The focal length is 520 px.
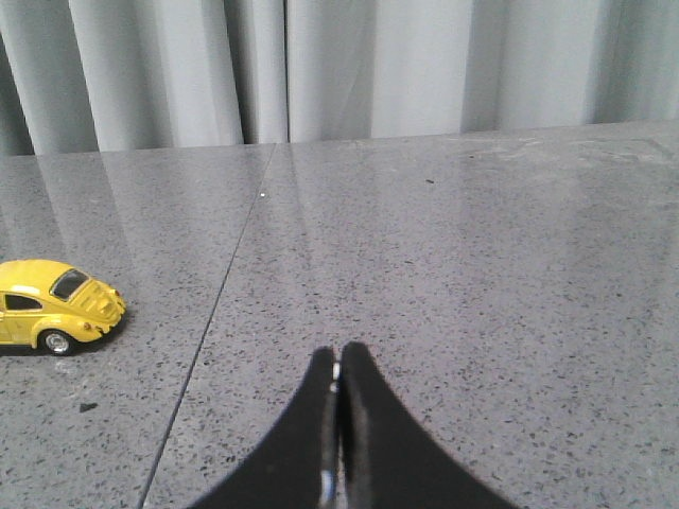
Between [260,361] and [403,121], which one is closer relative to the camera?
[260,361]

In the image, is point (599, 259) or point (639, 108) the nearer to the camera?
point (599, 259)

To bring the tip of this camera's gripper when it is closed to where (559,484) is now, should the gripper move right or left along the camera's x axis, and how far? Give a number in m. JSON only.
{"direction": "right", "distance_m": 0.078}

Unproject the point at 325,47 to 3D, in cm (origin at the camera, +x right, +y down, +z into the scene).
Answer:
(-1.4, -23.9, 64.2)

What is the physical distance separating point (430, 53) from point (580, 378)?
49.5 cm

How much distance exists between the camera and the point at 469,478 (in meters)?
0.066

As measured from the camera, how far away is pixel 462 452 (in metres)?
0.206

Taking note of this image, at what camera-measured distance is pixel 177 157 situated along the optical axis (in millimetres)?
636

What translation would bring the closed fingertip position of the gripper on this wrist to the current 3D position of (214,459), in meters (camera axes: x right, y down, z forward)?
(-0.051, 0.055, 0.093)

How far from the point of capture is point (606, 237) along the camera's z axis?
0.376 m

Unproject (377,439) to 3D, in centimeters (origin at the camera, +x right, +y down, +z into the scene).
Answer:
(0.6, 2.9, 7.6)

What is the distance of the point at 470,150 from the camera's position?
60.1 centimetres

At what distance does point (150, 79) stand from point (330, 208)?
1.199 ft

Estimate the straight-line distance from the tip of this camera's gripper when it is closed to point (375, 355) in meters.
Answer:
0.151

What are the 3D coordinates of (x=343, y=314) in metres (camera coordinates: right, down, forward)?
(0.004, 0.042, 0.300)

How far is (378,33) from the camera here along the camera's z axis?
0.646 m

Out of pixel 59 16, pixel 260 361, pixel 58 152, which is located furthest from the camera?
pixel 58 152

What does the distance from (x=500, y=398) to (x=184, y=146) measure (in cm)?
57.4

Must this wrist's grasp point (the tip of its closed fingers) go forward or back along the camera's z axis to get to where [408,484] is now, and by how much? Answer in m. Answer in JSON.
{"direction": "back", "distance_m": 0.052}

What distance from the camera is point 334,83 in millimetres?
669

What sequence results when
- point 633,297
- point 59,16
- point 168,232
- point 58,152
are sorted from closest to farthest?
point 633,297 → point 168,232 → point 59,16 → point 58,152

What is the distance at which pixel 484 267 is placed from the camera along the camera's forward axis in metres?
0.344

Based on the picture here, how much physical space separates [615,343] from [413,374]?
0.345ft

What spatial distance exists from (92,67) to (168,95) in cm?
9.1

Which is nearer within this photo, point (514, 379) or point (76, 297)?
point (514, 379)

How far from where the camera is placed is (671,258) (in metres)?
0.341

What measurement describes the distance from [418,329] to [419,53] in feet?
1.507
